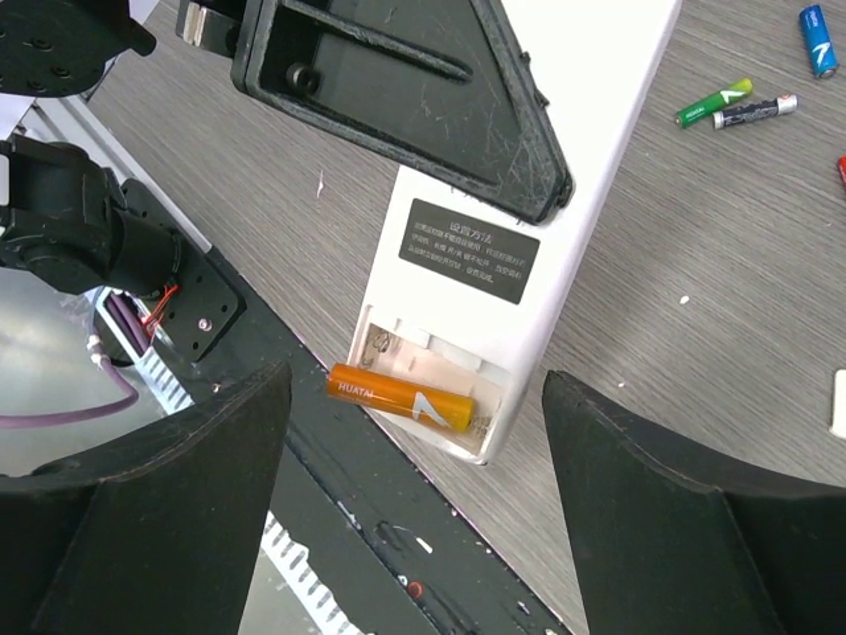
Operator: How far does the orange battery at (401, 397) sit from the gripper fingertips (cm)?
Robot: 0.7 cm
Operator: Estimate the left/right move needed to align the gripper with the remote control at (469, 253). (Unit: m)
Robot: Right by 0.014 m
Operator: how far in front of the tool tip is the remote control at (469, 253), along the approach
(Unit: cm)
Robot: 1.6 cm
